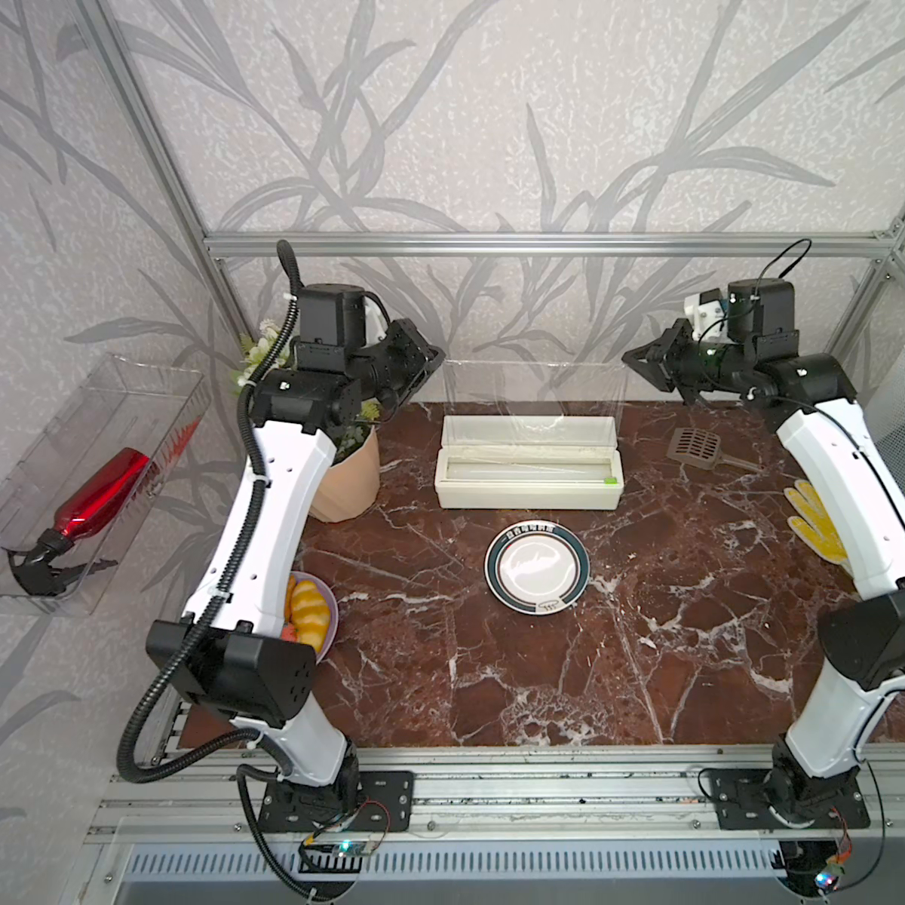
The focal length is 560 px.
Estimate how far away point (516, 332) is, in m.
1.133
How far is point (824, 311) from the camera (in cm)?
110.1
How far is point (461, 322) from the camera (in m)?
1.115
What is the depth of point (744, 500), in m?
1.080
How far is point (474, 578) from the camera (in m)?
0.967
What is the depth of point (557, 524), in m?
1.020
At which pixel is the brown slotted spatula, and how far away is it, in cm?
(698, 447), 112.8 cm
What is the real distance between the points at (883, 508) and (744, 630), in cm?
48.5
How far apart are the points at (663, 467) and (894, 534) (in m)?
0.655
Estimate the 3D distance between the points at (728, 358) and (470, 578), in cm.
57.3
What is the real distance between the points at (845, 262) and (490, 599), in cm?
88.0
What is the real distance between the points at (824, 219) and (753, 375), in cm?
57.2
